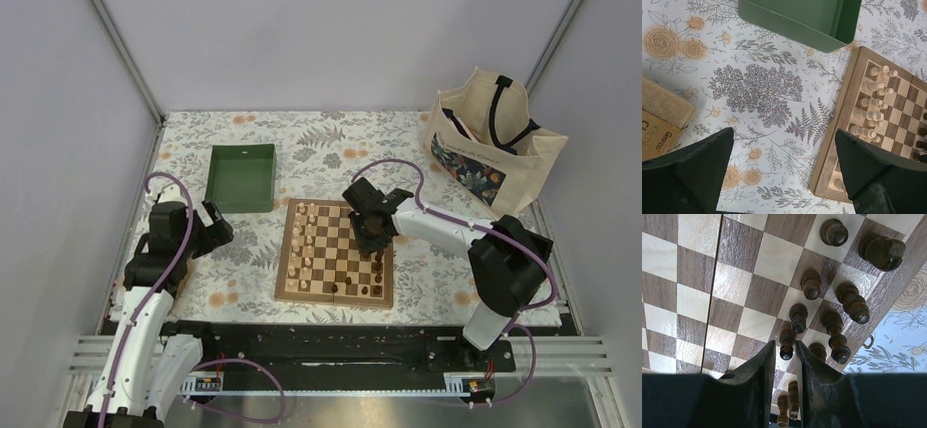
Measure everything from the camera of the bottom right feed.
**Compute the distance along the gripper's forward axis from the finger tips to the board at pixel (696, 303). I need it in mm. Just the number.**
29

**If I wanted my jaws lined up with the pawn at pixel (786, 351), how far would I slide sideways, in mm?**
right 2

**Side offset from my fingertips to the board at pixel (696, 303), in mm?**
left 77

**Give me the range from the camera to the pawn at pixel (786, 351). I need it in mm. Just the number.**
141

